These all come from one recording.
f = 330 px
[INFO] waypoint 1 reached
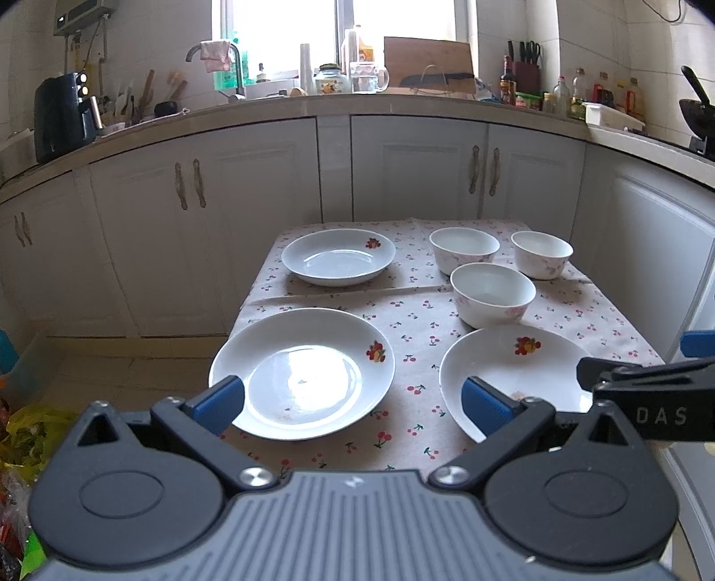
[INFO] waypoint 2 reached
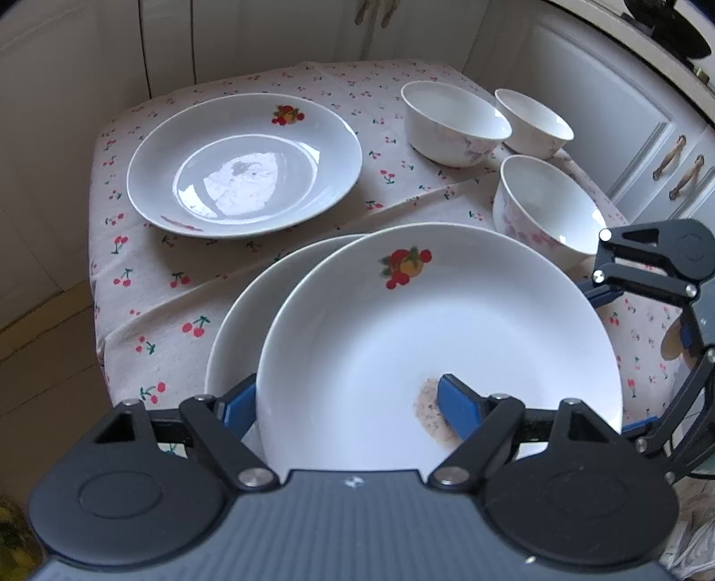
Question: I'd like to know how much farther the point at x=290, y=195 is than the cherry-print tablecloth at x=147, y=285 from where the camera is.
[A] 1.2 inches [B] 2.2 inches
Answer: B

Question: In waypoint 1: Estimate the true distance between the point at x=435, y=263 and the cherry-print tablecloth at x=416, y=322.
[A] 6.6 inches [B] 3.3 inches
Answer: A

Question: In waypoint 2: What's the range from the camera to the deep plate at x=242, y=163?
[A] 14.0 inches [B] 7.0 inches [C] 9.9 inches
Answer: C

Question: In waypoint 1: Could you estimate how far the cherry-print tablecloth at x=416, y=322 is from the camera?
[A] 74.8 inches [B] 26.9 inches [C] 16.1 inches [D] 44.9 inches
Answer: C

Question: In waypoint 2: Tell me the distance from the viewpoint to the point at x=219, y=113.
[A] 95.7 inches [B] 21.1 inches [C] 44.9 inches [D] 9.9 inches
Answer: D

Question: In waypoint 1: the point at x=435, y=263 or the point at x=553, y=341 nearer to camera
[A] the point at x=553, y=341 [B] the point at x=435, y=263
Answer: A

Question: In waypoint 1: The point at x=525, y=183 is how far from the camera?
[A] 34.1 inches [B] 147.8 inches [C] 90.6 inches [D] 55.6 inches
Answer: A

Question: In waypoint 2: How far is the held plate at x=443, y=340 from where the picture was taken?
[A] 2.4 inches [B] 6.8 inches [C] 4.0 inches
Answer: B

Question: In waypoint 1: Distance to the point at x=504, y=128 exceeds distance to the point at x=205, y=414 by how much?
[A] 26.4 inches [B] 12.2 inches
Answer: A

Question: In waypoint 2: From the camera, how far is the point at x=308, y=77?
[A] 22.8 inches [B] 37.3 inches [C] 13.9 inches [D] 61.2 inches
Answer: C

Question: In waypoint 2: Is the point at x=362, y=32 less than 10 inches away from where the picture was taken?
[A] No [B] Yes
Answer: A

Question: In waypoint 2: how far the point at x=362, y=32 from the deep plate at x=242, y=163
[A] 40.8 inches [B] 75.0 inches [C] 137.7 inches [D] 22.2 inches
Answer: D

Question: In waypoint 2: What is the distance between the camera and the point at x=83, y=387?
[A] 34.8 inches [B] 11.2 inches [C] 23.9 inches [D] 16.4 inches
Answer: C

